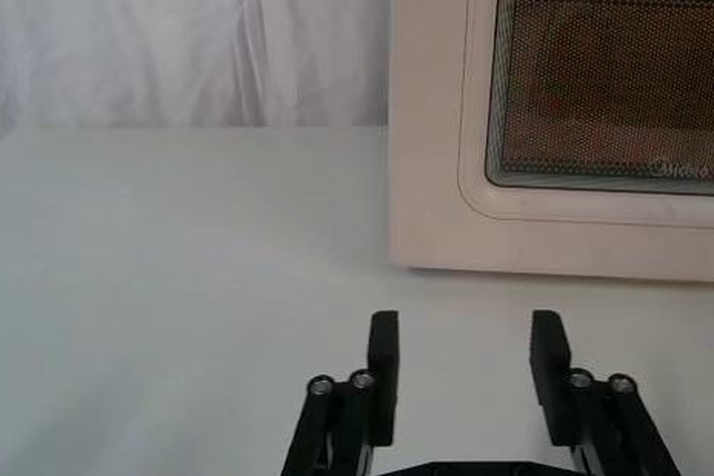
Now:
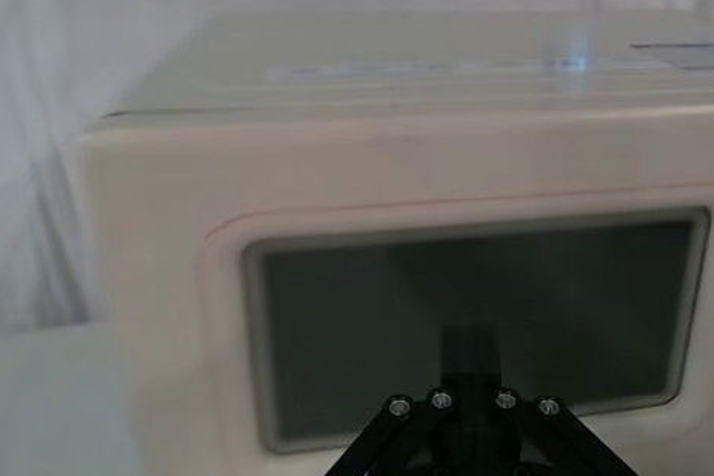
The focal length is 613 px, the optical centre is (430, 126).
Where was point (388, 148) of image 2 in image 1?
out of view
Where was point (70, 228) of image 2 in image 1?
[261, 54]
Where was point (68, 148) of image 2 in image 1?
out of view
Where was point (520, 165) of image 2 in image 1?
out of view
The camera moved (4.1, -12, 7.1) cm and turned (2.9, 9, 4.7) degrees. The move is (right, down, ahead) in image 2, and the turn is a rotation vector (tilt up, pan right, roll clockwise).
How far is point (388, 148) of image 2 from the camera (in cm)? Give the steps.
In image 1: out of view, so can't triangulate
Depth by eye ≈ 23.7 cm
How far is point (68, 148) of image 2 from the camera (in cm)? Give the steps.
In image 1: out of view, so can't triangulate
Depth by eye ≈ 52.9 cm
